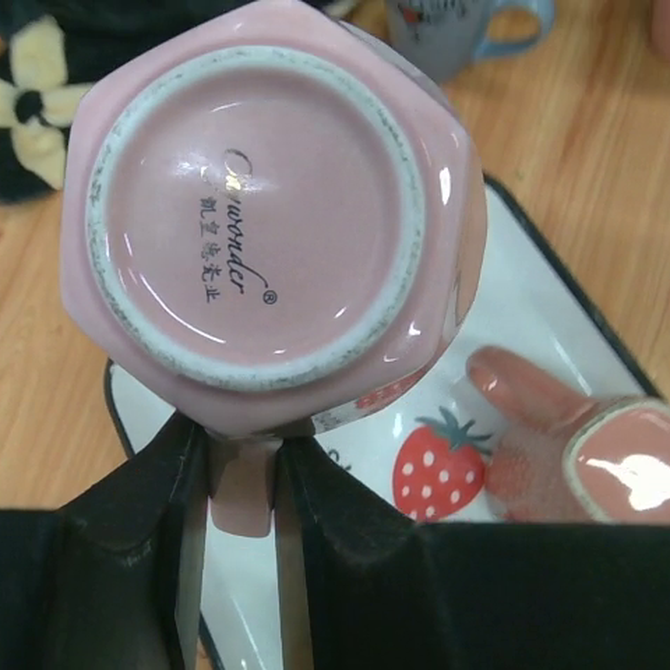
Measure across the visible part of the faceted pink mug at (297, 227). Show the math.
Physical size: about 6.0 cm
Endpoints: (111, 357), (455, 117)
Size in the image = sqrt((455 - 111)^2 + (357 - 117)^2) = 419 px
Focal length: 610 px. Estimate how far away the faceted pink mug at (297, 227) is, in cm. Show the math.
Depth = focal length * physical size / size in the image = 610 * 6.0 / 419 = 8.7 cm
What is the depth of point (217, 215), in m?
0.09
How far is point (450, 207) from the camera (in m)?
0.08
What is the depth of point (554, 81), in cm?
37.4
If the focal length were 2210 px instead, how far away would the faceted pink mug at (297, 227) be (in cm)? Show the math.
Depth = focal length * physical size / size in the image = 2210 * 6.0 / 419 = 31.6 cm
